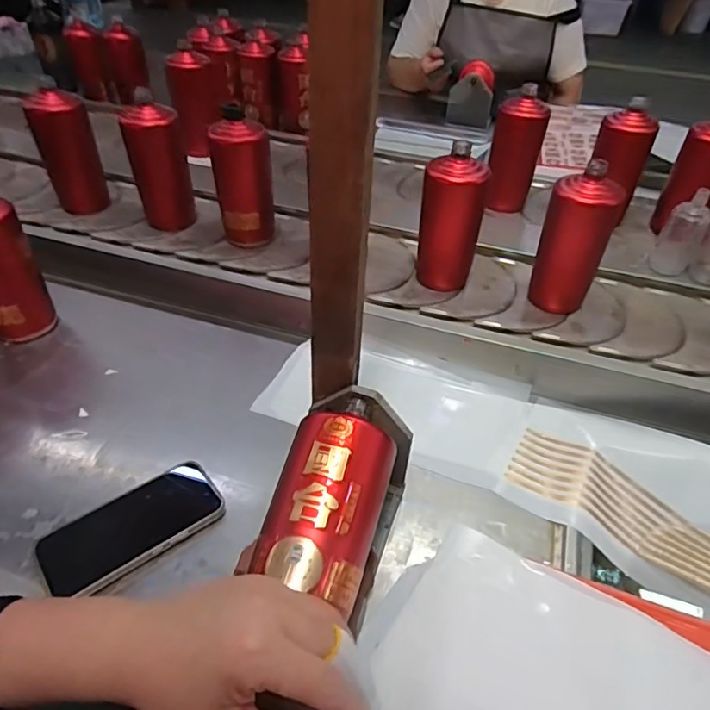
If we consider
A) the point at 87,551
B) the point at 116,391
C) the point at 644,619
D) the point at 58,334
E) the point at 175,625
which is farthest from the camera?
the point at 58,334

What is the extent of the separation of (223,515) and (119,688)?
237mm

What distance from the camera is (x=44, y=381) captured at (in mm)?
644

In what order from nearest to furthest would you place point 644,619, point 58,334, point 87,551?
point 644,619 < point 87,551 < point 58,334

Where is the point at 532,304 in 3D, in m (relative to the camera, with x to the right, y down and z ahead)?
(0.249, -0.070, 0.741)

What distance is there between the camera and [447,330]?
2.307ft

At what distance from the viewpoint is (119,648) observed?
0.277m

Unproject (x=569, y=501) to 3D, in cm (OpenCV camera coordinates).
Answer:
(21.9, 15.0, 53.5)

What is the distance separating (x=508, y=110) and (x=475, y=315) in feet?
1.195

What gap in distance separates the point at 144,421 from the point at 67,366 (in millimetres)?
150

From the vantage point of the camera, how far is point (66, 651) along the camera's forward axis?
0.277 m

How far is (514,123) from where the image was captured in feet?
2.794

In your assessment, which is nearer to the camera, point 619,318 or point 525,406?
point 525,406

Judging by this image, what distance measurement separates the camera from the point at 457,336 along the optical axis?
702mm

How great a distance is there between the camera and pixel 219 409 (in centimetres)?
61.1

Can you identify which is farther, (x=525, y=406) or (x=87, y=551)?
(x=525, y=406)

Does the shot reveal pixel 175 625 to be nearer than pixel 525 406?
Yes

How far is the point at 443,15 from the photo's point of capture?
1338mm

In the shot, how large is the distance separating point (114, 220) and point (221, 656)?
0.792 meters

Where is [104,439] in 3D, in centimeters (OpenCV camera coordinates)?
(-26.9, 9.2, 57.7)

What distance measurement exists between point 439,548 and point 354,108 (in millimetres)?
369

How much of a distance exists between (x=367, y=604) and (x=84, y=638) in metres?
0.234

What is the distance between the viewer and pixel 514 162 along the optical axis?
88.8cm
